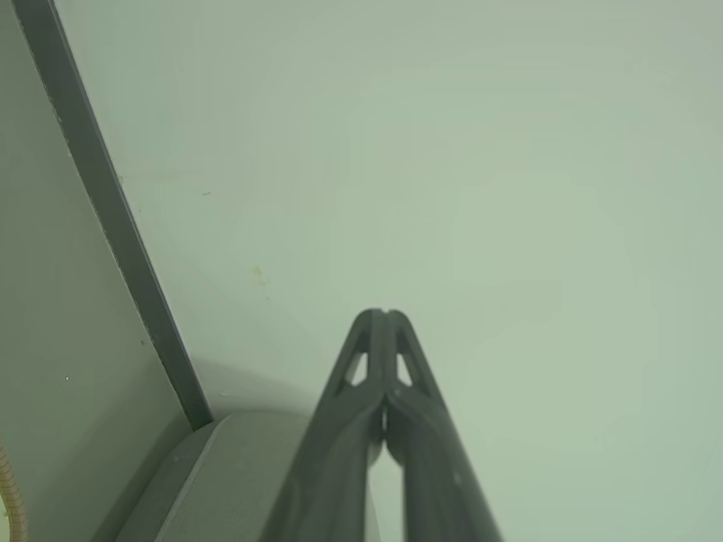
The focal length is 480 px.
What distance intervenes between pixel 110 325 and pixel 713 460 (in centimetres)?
97.6

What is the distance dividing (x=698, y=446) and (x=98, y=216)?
98.9 centimetres

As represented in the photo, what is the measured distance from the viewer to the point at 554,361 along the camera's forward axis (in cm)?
69.2

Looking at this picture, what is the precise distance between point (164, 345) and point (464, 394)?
50.9 cm

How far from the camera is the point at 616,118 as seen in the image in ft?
1.755

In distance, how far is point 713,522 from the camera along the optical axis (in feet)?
2.515

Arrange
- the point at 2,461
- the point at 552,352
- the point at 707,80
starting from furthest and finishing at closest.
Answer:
the point at 552,352, the point at 707,80, the point at 2,461

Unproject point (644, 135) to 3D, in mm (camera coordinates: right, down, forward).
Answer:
(325, -156, 537)

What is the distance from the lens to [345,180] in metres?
0.626

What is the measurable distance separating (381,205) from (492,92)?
18.9 centimetres

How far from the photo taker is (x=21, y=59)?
1.953 ft

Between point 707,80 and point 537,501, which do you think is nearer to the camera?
point 707,80

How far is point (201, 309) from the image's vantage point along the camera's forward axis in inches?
29.92

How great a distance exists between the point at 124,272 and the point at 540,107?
0.632 m

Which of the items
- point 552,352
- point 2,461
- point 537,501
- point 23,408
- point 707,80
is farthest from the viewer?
point 537,501

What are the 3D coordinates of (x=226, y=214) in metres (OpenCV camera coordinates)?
(-0.186, -0.077, 0.675)

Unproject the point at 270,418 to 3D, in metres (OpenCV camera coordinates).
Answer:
(-0.153, 0.255, 0.799)

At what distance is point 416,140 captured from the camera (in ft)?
1.931

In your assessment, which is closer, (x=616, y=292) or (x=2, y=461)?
(x=2, y=461)

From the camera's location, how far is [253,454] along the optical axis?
72.0 cm

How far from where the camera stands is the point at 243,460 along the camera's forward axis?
0.710 metres

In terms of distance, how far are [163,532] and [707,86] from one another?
845 mm
